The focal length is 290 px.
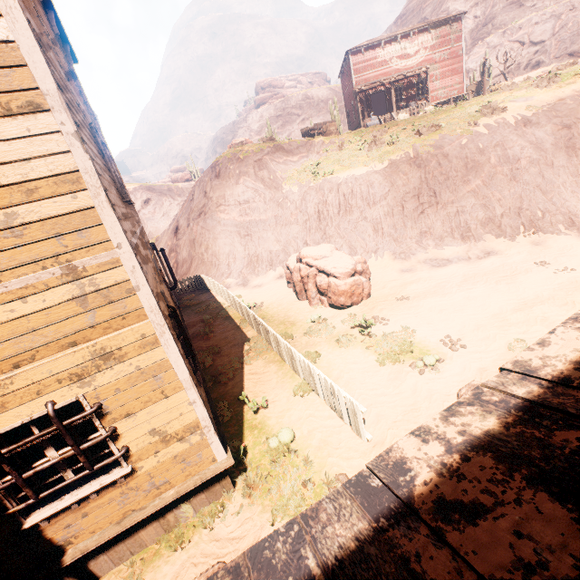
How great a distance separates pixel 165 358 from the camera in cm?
444

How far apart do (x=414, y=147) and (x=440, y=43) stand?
18.4 metres

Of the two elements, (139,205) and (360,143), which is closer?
(360,143)

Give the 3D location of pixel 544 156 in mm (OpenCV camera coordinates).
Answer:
(12073, -6349, 13773)

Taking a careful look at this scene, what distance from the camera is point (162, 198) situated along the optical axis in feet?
150

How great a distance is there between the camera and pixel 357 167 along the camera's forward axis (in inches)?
698

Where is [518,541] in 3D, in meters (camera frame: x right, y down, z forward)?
(0.88, 0.96, 1.11)

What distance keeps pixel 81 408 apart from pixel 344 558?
9.31 meters

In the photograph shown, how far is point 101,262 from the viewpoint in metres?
3.79

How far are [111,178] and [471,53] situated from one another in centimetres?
5385

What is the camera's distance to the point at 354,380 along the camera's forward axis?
777 cm

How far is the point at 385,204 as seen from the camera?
15.8 meters

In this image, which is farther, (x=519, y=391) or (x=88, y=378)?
(x=88, y=378)

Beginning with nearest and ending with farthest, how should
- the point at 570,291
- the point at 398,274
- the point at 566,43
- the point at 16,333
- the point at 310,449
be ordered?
1. the point at 16,333
2. the point at 310,449
3. the point at 570,291
4. the point at 398,274
5. the point at 566,43

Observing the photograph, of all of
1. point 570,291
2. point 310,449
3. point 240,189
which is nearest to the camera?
point 310,449

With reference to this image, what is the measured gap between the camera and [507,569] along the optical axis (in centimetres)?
105

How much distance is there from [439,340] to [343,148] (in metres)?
18.3

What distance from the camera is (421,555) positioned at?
1.19 m

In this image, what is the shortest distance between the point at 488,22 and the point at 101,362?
65054 mm

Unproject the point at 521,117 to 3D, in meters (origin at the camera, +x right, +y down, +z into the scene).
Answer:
(12.00, -8.94, 15.02)

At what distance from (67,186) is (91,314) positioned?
1626 mm

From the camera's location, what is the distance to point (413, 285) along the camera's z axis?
12.0 m

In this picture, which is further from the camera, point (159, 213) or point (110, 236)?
point (159, 213)
